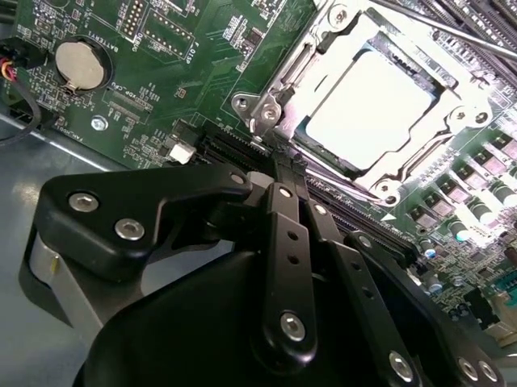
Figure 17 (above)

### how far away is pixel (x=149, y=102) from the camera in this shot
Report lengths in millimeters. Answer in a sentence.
From where the picture was taken, pixel (x=149, y=102) is about 147 mm away.

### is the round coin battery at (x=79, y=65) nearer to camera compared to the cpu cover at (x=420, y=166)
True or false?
True

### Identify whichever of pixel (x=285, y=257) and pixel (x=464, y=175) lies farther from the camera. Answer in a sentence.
Comparing how far pixel (x=285, y=257) and pixel (x=464, y=175) are from the camera, the farther is pixel (x=464, y=175).

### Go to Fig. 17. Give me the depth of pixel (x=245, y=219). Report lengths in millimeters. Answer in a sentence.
Relative to the camera, pixel (x=245, y=219) sits at a depth of 111 mm.

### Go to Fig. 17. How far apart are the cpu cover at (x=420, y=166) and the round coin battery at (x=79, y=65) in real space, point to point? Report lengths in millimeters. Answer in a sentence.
A straight line from the cpu cover at (x=420, y=166) to the round coin battery at (x=79, y=65) would be 160 mm long.

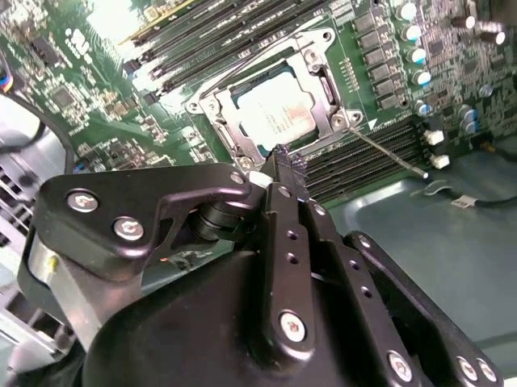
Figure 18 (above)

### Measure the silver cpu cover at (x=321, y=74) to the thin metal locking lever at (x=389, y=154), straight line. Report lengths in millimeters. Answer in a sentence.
The distance from the silver cpu cover at (x=321, y=74) to the thin metal locking lever at (x=389, y=154) is 75 mm.

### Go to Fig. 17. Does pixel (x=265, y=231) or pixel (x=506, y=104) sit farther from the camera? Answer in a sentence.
Comparing pixel (x=265, y=231) with pixel (x=506, y=104), the object at greater depth is pixel (x=506, y=104).

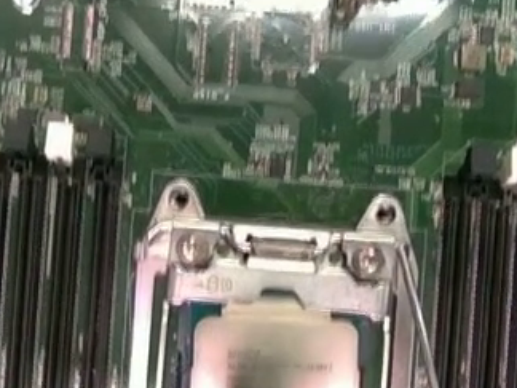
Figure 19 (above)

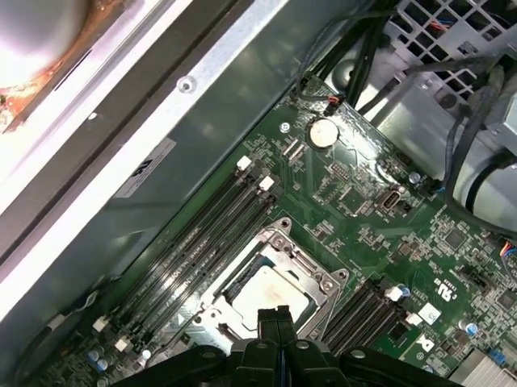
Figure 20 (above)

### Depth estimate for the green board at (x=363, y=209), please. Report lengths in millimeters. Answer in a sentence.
Measured from the camera, the green board at (x=363, y=209) is 232 mm away.

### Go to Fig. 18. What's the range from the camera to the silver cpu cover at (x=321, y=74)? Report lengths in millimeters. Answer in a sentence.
The camera sees the silver cpu cover at (x=321, y=74) at a depth of 200 mm.

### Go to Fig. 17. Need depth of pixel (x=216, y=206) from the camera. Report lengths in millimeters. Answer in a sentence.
Looking through the camera, pixel (x=216, y=206) is about 105 mm away.

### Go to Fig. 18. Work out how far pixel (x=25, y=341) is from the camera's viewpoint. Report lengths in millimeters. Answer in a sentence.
Pixel (x=25, y=341) appears at a camera distance of 217 mm.

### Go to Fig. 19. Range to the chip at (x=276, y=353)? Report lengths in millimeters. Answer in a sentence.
From where the picture was taken, the chip at (x=276, y=353) is about 165 mm away.

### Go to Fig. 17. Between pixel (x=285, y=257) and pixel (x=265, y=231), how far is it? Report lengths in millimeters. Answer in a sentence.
The vector from pixel (x=265, y=231) to pixel (x=285, y=257) has a length of 13 mm.

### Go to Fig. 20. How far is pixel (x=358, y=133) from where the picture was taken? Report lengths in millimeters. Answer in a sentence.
Looking through the camera, pixel (x=358, y=133) is about 233 mm away.

